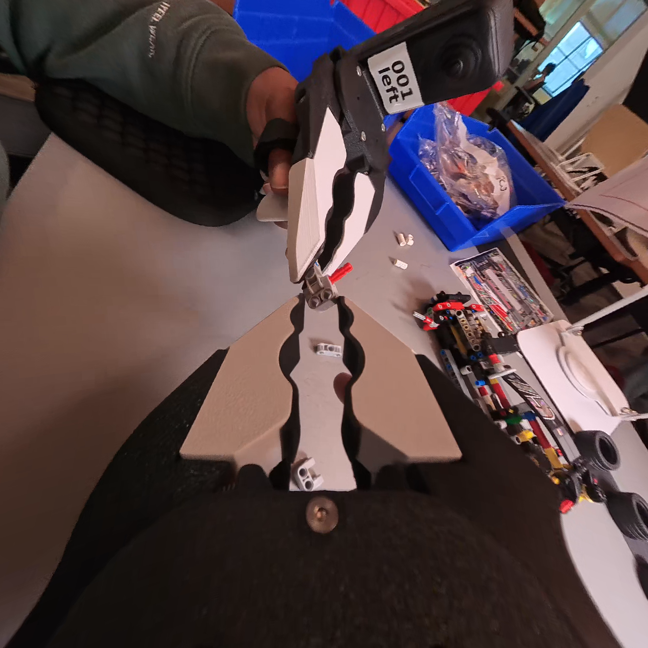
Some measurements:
Report the depth value at the point at (642,501). (Unit: m) Number only.
Answer:
0.301
Compute the depth of the point at (343,372) in camera coordinates. (Unit: m) Number only.
Answer:
0.234
Compute the depth of the point at (66,454) in camera coordinates. (Unit: m) Number only.
Answer:
0.136
what is distance of the point at (601,415) to the camera
(Unit: m) Number only.
Answer:
0.390
Which sits further from the lens, the point at (149,410) or the point at (361,183)?
Answer:
point at (361,183)
For this image, determine the depth of the point at (16,247). (Unit: m) Number only.
Answer:
0.169
